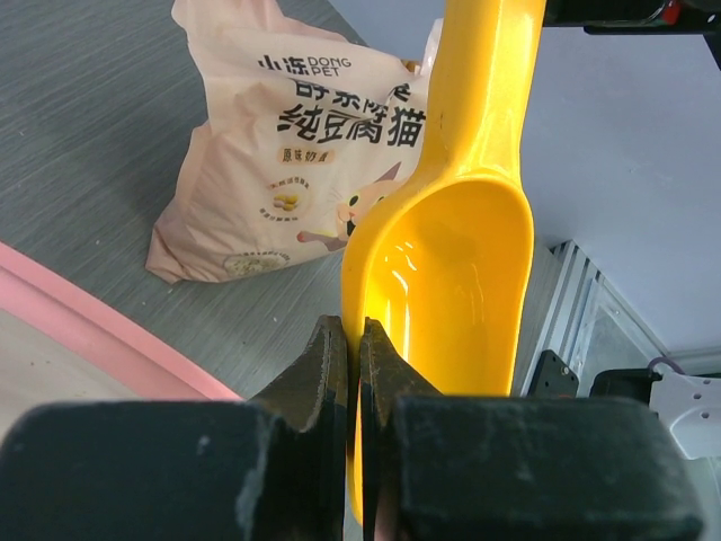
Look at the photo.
**Question:** Which is closest to the camera between the point at [616, 237] and the point at [518, 250]?
**Answer:** point at [518, 250]

**Question:** Please give distance of the point at [518, 250] from the point at [33, 353]. (Unit: centimetres) Roughly is fine. Digits only.
**Answer:** 32

**Question:** what is distance between the point at [130, 40] and the point at [295, 282]
(Unit: centimetres) Roughly is fine. Digits only.
**Answer:** 27

**Question:** How far away does the point at [148, 296] sit from the point where this was shot? (Unit: centimetres) Roughly is fine. Digits only.
**Answer:** 34

**Question:** How much is the distance from the point at [416, 52] to the point at [148, 296]? (Unit: centimetres) Roughly is fine. Digits only.
**Answer:** 47

**Question:** Range to the point at [33, 353]? (Unit: centimetres) Roughly is fine. Digits only.
**Answer:** 29

